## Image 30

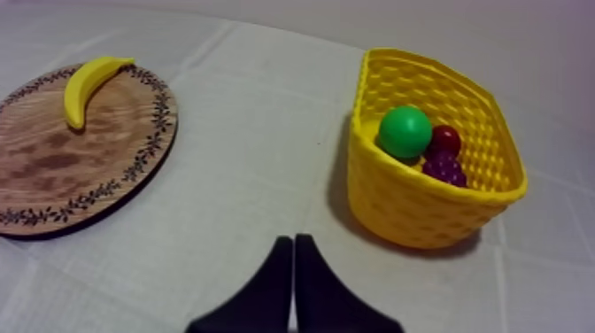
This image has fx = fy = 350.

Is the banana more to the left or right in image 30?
Left

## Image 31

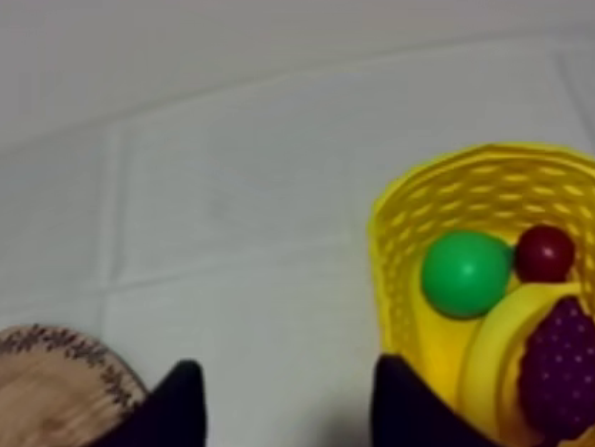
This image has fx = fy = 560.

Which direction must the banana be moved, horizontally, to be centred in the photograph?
Left

